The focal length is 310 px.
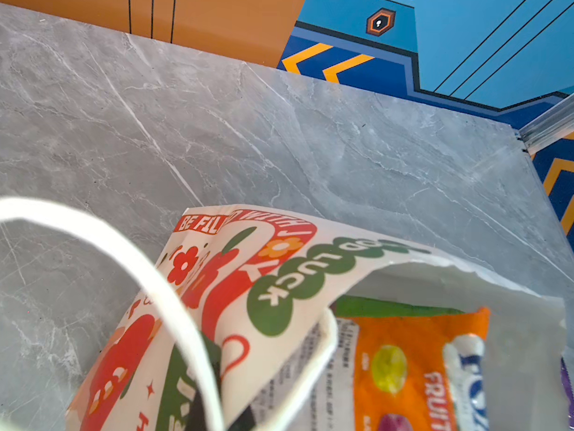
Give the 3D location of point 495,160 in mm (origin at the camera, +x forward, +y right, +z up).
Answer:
(705, 390, 103)

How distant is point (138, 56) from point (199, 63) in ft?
0.337

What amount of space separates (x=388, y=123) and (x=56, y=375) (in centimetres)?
62.7

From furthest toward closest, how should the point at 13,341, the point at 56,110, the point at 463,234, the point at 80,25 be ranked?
the point at 463,234, the point at 80,25, the point at 56,110, the point at 13,341

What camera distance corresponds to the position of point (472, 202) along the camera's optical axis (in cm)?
62.7

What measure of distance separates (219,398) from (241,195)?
0.378m

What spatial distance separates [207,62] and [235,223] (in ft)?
1.467

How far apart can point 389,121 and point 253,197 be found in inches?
13.00

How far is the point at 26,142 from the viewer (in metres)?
0.346

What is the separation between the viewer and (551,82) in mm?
707

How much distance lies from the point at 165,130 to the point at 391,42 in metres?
0.424

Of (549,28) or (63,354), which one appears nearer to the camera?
(63,354)

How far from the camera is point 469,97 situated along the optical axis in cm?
72.4

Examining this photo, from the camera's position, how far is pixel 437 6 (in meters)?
0.545

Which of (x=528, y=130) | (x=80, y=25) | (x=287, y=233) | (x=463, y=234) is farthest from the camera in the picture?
(x=528, y=130)

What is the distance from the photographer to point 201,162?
43.9 cm

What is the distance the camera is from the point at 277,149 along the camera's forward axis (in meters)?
0.506

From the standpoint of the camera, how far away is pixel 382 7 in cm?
53.4

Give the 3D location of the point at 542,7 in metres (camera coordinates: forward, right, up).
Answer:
(0.571, 0.383, 0.304)

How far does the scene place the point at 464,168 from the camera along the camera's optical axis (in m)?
0.658

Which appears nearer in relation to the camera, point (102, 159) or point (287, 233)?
point (287, 233)

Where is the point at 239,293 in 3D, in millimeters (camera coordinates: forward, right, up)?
(108, -17, -25)

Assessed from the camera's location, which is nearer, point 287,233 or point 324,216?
point 287,233
